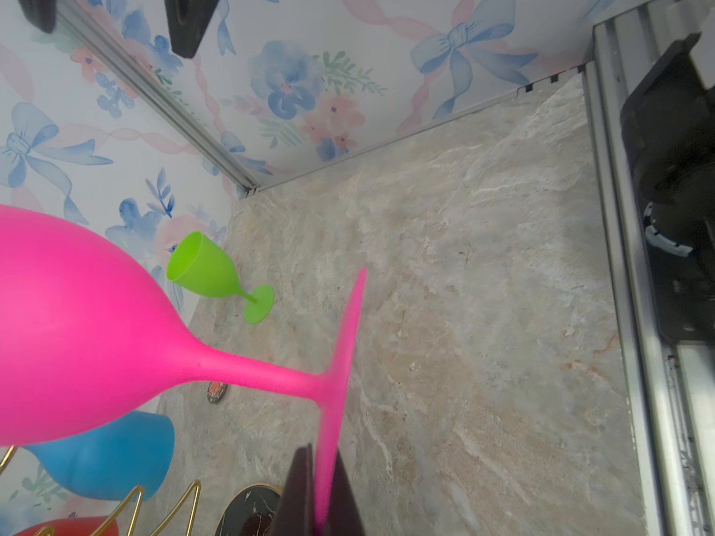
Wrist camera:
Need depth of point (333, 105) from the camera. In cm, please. Approximately 64.2 cm.
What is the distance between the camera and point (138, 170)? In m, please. It's roughly 0.635 m from the lens.
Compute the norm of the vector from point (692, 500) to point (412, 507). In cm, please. Around 20.0 cm, point to point.
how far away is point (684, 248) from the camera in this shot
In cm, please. The camera is 30.9 cm from point (684, 248).
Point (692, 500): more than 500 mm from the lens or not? Nope.
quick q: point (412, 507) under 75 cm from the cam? Yep.
